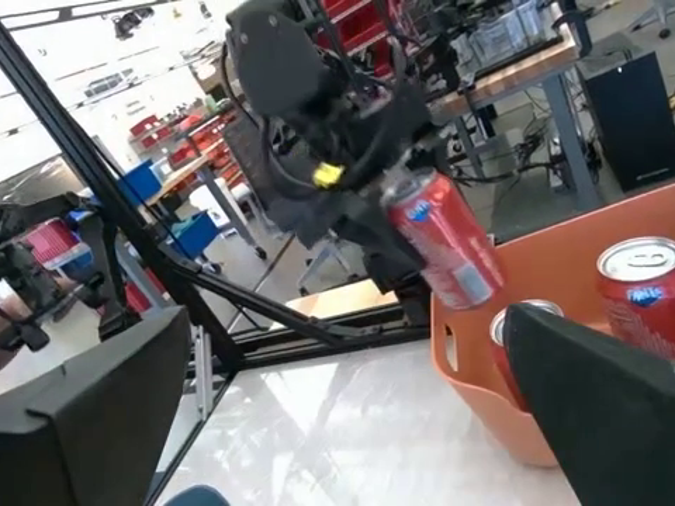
Input: I'm curious how long the red soda can is. (in centimetres) Return JSON.
Output: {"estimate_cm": 11.8}
Input: How wide do my fingers need to spread to hold the red soda can? (in centimetres) Return JSON.
Output: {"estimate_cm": 4.9}
Input: How far does the camera sit from the red soda can? (in centimetres) Return JSON.
Output: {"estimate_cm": 35.2}
